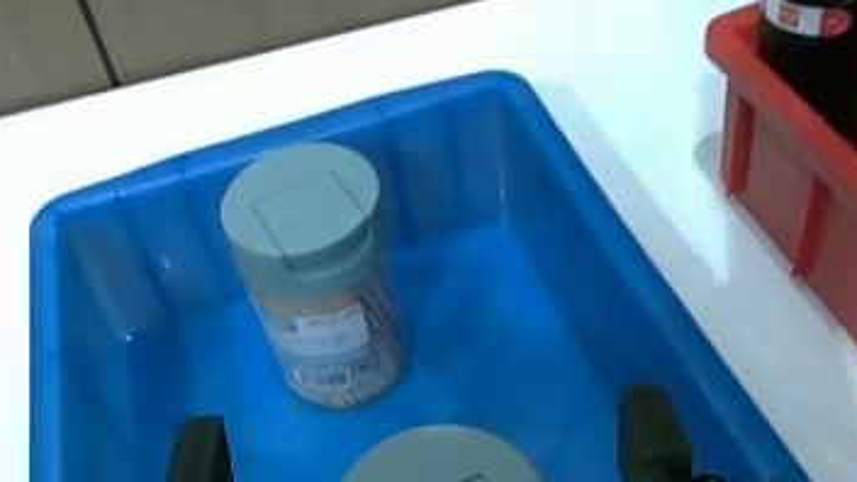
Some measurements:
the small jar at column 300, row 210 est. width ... 42 mm
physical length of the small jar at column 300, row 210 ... 89 mm
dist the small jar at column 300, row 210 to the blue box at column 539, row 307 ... 110 mm
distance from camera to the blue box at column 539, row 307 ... 349 mm
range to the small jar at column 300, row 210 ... 287 mm
